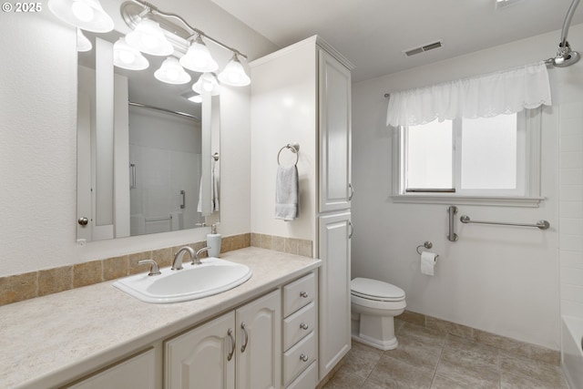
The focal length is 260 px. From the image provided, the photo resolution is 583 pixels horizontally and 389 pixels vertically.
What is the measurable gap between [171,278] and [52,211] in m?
0.56

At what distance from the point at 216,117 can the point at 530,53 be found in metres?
2.41

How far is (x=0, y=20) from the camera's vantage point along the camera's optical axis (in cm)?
96

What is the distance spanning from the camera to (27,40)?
3.32ft

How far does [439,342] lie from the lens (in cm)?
220

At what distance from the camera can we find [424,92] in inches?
95.2

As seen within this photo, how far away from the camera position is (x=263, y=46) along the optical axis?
2027mm

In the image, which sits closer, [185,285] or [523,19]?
[185,285]

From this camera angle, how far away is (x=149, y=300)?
984 mm

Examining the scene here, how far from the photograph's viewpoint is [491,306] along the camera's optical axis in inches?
85.4

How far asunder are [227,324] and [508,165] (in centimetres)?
241

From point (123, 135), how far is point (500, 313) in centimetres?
294

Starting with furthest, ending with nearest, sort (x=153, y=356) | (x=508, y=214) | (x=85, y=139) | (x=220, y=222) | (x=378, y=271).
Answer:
(x=378, y=271) > (x=508, y=214) > (x=220, y=222) > (x=85, y=139) > (x=153, y=356)

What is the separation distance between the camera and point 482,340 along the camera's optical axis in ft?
7.18

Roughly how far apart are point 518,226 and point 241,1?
2569 millimetres

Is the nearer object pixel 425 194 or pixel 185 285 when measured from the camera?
pixel 185 285

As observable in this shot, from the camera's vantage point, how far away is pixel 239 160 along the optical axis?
1.87 meters

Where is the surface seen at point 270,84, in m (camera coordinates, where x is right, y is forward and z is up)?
(-0.15, 1.83, 0.77)

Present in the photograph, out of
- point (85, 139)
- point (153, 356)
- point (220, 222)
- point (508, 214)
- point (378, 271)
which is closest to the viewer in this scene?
point (153, 356)

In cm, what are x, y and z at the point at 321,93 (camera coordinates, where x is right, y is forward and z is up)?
(18, 162, 62)

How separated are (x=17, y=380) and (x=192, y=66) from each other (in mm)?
1397

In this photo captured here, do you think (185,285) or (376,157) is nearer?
(185,285)

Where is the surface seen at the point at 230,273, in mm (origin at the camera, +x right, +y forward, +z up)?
(-323, 1397, -422)
